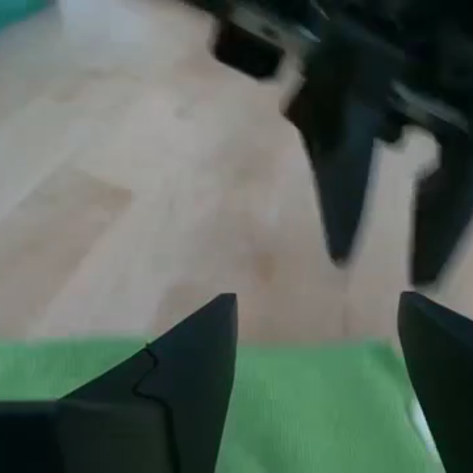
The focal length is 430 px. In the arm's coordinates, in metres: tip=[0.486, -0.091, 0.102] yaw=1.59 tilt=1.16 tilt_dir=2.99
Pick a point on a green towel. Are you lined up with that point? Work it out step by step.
Green towel: at (318, 419)
Spot straight below the gripper: (221, 448)
Offset right in the image ≈ 0.044 m
Offset up in the image ≈ 0.018 m
Image right, in the arm's axes = (cos(yaw), sin(yaw)) = (cos(1.59), sin(1.59)) = (-0.019, 1.000)
Image up, in the arm's axes = (-sin(yaw), cos(yaw)) = (-1.000, -0.019)
Move = offset right × image right + offset up × image up = 0.044 × (-0.019, 1.000) + 0.018 × (-1.000, -0.019) = (-0.019, 0.044) m
New position = tip + move = (0.486, -0.091) + (-0.019, 0.044) = (0.467, -0.047) m
Length of the move = √((-0.019)² + 0.044²) = 0.048 m
Lined up (within 0.02 m)? 0.048 ≥ 0.02, so no
